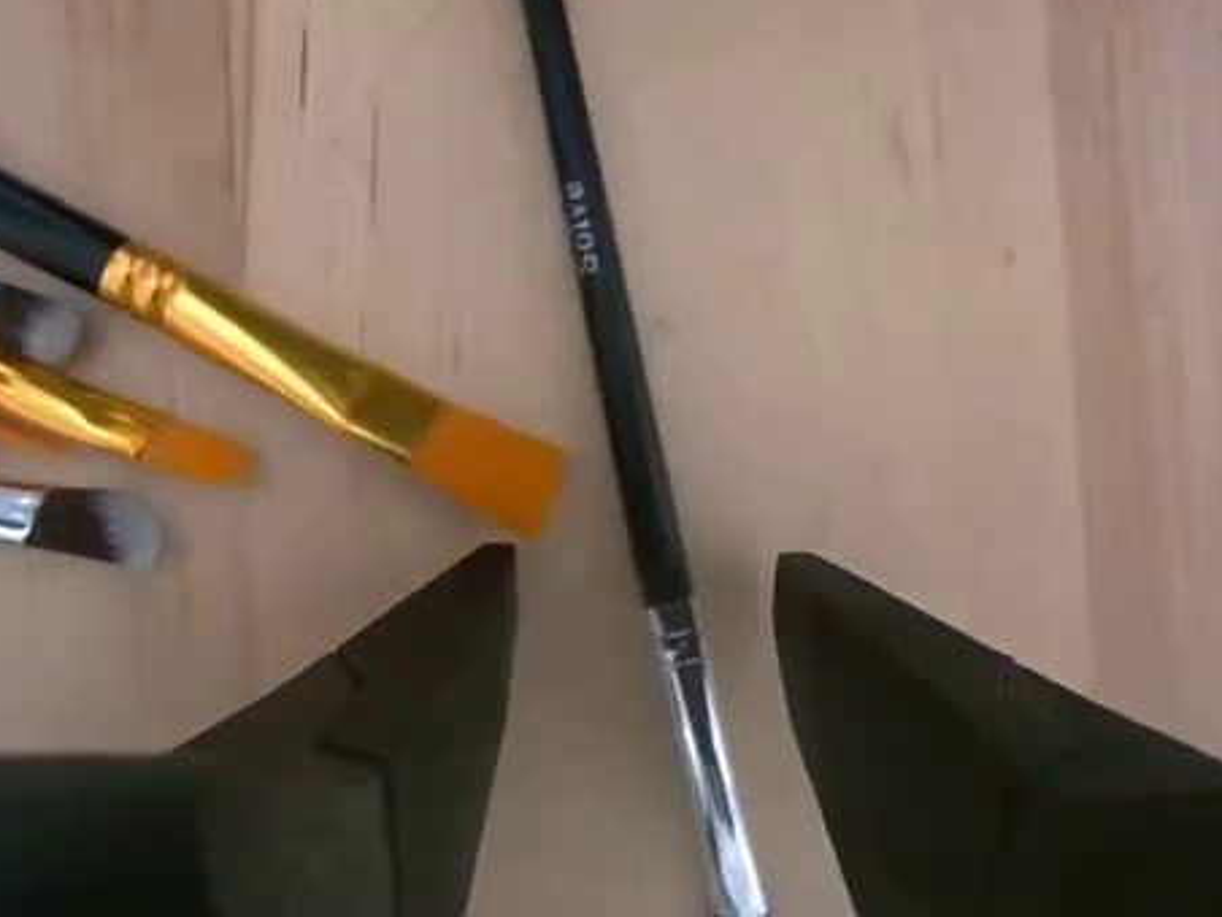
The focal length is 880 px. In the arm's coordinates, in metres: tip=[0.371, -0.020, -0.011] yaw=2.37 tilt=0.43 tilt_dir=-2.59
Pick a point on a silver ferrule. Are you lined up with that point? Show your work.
Silver ferrule: at (698, 729)
Spot straight below the gripper: (661, 585)
Offset right in the picture ≈ 0.005 m
Offset up in the picture ≈ -0.018 m
Picture right, in the arm's axes = (cos(yaw), sin(yaw)) = (cos(2.37), sin(2.37)) = (-0.717, 0.697)
Picture up, in the arm's axes = (-sin(yaw), cos(yaw)) = (-0.697, -0.717)
Move = offset right × picture right + offset up × picture up = 0.005 × (-0.717, 0.697) + (-0.018) × (-0.697, -0.717) = (0.009, 0.016) m
Target = tip + move = (0.371, -0.020) + (0.009, 0.016) = (0.380, -0.004) m
Distance to move = √(0.009² + 0.016²) = 0.018 m
Lined up (within 0.02 m)? 0.018 < 0.02, so yes
